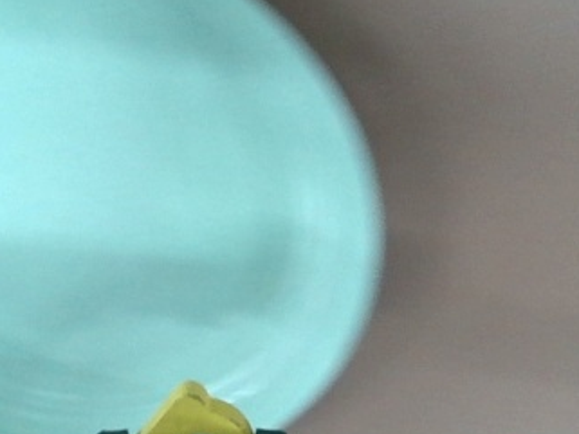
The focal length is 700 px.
1. Checking: how far is pixel (401,287) from my camera right now? Roughly is fine.
Roughly 10 inches.
2. depth from camera for pixel (55,361)
Roughly is fine.
Roughly 10 inches.
3. Tell me how far it is between pixel (143,253) and pixel (533,262). Roughly is fine.
Roughly 5 inches.
4. What depth does the camera see pixel (143,253) at? Roughly is fine.
Roughly 9 inches.
5. I want to know how far pixel (193,126) is from the camera. Roughly is fine.
Roughly 8 inches.
6. i need the depth for pixel (330,168)
Roughly is fine.
Roughly 8 inches.
